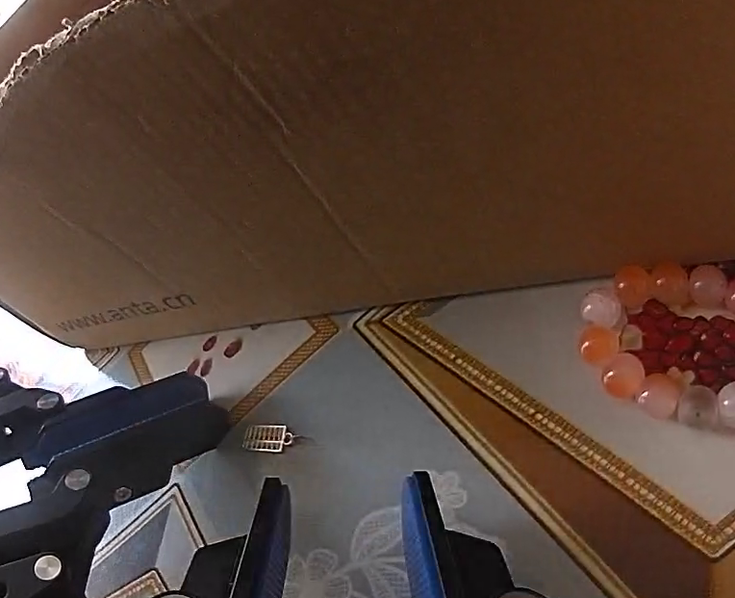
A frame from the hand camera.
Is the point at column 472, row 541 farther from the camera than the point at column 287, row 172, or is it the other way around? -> point at column 287, row 172
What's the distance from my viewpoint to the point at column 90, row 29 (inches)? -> 3.7
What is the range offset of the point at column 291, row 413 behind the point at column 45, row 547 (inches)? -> 1.8
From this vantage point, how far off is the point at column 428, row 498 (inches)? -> 4.2
